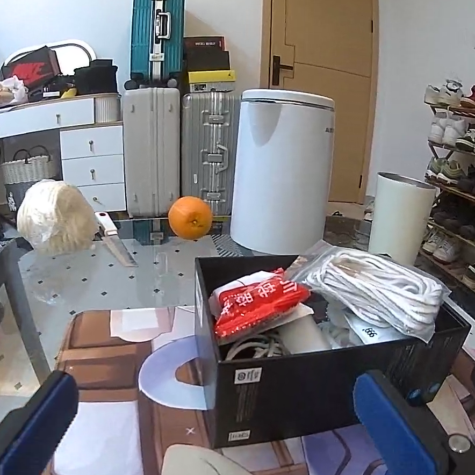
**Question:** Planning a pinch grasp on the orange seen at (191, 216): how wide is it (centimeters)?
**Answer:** 6.2 cm

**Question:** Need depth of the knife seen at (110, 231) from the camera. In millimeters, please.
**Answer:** 491 mm

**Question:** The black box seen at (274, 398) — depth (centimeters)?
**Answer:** 16.7 cm

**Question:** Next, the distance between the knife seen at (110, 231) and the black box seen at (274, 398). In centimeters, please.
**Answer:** 40.3 cm

